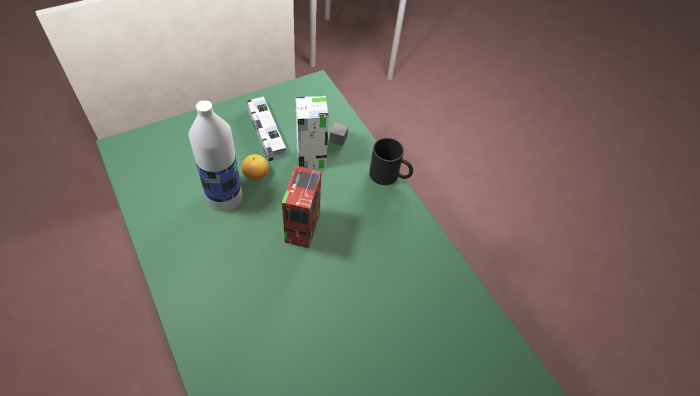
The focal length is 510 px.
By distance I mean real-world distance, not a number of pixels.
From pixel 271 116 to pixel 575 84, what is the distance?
1790 mm

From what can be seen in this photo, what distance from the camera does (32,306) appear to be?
66.84 inches

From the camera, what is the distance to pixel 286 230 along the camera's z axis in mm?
1159

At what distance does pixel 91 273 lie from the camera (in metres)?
1.780

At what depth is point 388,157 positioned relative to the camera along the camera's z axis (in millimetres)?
1347

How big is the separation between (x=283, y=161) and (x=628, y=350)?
4.420ft

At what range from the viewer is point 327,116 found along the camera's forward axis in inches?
46.79

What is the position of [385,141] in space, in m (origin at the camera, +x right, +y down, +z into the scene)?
(0.089, -0.143, 1.295)

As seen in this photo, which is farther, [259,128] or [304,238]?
[259,128]

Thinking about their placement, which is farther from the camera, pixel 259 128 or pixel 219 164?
pixel 259 128

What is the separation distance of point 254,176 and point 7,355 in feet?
3.459

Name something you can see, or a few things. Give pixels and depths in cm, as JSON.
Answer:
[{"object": "box", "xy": [266, 129], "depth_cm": 135.8}, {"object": "bottle", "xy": [215, 158], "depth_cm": 108.5}, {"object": "block", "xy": [338, 134], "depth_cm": 136.4}, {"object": "mug", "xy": [387, 168], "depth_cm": 126.8}]

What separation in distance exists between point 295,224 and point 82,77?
818mm

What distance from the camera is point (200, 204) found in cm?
125.2

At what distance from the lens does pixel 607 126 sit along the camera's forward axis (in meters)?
2.378

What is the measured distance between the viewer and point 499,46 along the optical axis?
266.7 cm

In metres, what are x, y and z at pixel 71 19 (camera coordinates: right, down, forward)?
(-0.715, -0.459, 1.316)
